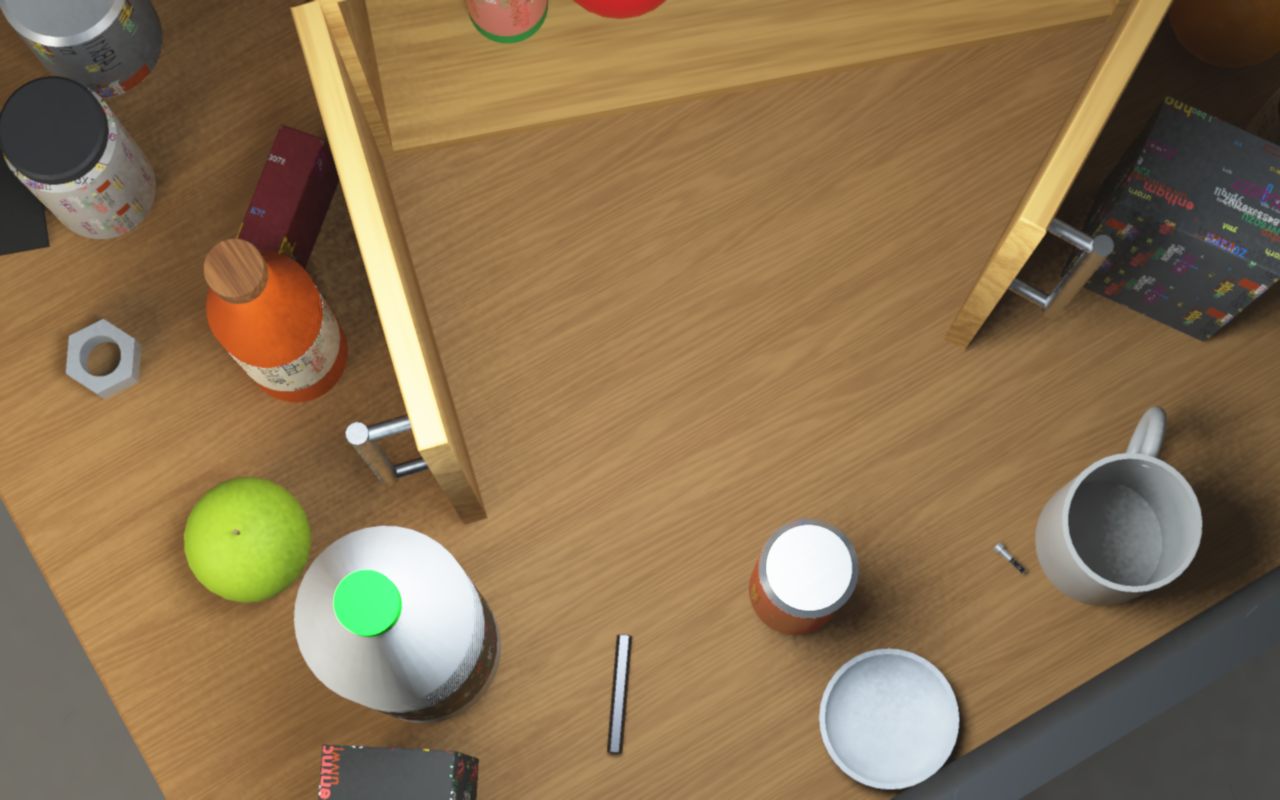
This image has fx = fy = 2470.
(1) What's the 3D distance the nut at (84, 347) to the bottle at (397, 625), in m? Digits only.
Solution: 0.39
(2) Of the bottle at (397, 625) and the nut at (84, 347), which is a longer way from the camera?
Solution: nut
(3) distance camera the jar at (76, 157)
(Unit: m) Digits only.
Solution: 1.34
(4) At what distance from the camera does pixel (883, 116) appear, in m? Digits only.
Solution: 1.49
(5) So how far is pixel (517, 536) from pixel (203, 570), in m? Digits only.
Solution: 0.18
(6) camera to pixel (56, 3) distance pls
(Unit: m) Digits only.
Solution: 1.39
